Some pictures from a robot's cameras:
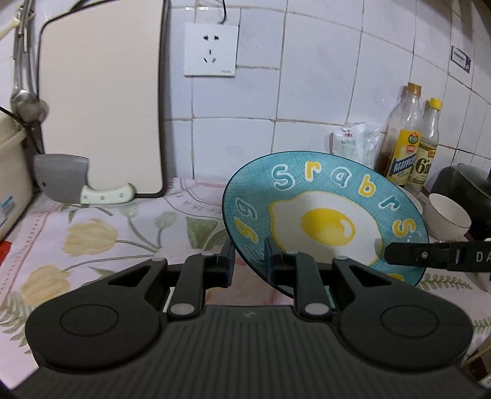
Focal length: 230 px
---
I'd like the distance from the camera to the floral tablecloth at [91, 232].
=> Looks like 29.6 centimetres.
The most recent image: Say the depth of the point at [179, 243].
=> The depth is 30.7 centimetres.
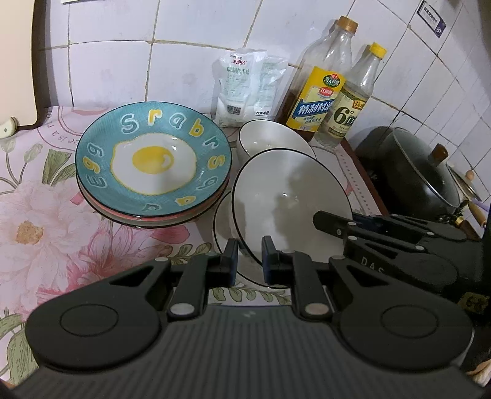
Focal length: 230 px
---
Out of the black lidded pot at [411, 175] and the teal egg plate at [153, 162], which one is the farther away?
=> The black lidded pot, it's more distant.
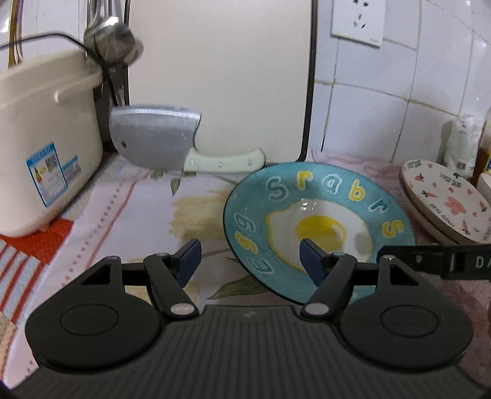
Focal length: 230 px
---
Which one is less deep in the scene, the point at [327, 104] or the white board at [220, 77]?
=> Pretty sure it's the white board at [220, 77].
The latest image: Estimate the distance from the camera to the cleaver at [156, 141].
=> About 31.7 centimetres.
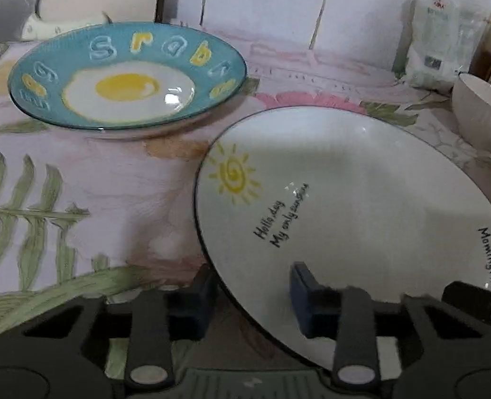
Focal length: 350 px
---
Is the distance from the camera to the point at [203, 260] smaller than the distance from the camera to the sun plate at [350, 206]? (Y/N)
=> Y
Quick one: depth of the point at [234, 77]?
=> Its depth is about 28.0 centimetres.
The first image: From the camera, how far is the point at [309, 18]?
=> That's 30.8 centimetres.
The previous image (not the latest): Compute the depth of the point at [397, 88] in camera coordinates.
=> The camera is 30.3 centimetres from the point at [397, 88].
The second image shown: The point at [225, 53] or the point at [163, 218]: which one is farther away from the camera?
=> The point at [225, 53].
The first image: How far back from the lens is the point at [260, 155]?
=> That's 44.6 centimetres.
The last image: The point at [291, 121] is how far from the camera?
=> 23.9 centimetres, roughly.
